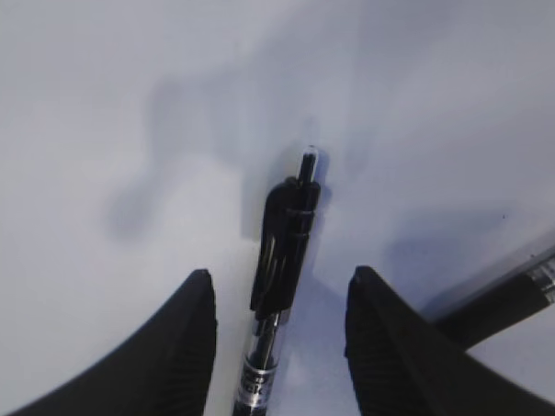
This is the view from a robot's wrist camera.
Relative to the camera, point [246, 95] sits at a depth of 6 inches.
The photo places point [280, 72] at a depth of 5 inches.
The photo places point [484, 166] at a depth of 6 inches.
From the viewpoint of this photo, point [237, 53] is 5 inches away.
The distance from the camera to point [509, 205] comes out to 6 inches.
